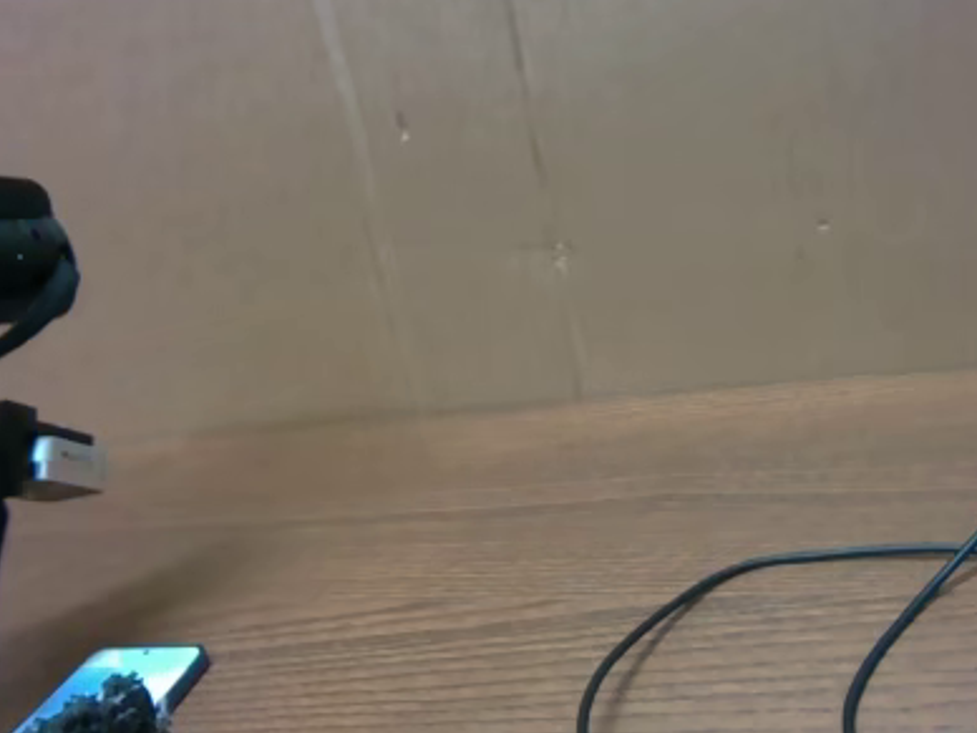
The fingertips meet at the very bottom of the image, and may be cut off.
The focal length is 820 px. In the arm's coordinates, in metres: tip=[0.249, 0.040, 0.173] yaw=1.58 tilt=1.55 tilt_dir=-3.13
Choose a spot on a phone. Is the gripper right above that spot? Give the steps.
Phone: pixel (169, 666)
Going straight down, the gripper lands: below the picture
Offset right in the picture ≈ -0.252 m
Offset up in the picture ≈ 0.250 m
Picture right, in the arm's axes = (cos(yaw), sin(yaw)) = (cos(1.58), sin(1.58)) = (-0.009, 1.000)
Picture up, in the arm's axes = (-sin(yaw), cos(yaw)) = (-1.000, -0.009)
Move = offset right × picture right + offset up × picture up = -0.252 × (-0.009, 1.000) + 0.250 × (-1.000, -0.009) = (-0.248, -0.254) m
Goal = tip + move = (0.249, 0.040) + (-0.248, -0.254) = (0.001, -0.214) m
Length of the move = √((-0.248)² + (-0.254)²) = 0.355 m
Lined up (within 0.02 m)? 0.355 ≥ 0.02, so no
